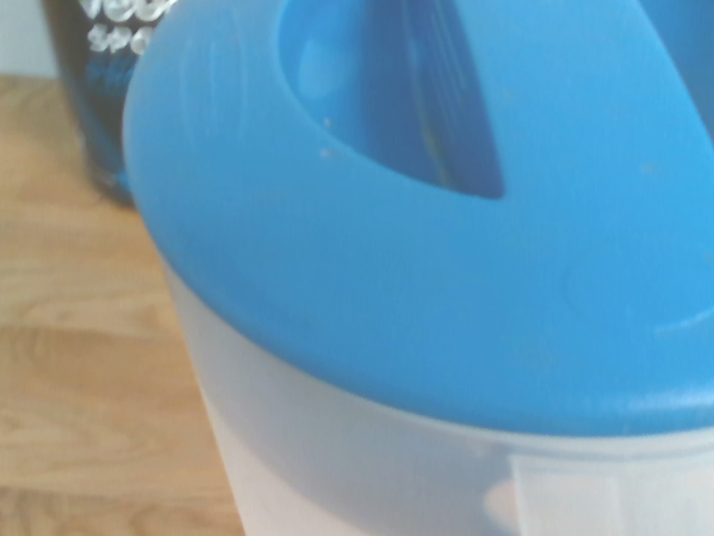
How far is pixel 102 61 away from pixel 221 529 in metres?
0.247

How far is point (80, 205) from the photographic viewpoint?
1.901ft

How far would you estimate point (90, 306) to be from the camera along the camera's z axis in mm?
522

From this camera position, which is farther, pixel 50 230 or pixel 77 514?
pixel 50 230

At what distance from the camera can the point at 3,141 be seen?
0.620m

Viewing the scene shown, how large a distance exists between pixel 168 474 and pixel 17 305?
5.79 inches

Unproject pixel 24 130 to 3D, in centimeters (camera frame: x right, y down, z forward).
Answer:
(-22.9, -9.4, 62.8)

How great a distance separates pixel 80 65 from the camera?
490 millimetres

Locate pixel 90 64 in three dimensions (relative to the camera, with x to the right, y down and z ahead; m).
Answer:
(-0.143, -0.109, 0.487)

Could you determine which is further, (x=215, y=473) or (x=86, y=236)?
(x=86, y=236)

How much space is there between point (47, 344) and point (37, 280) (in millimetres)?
50

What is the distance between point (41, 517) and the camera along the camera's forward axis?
43.3 centimetres

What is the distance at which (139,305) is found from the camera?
20.64 inches

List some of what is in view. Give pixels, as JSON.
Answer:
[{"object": "blue lid", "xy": [459, 186]}]

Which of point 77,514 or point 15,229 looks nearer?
point 77,514

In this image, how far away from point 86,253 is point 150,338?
8.0 cm

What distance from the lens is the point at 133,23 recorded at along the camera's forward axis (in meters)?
0.464

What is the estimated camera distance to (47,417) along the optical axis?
47.1 centimetres
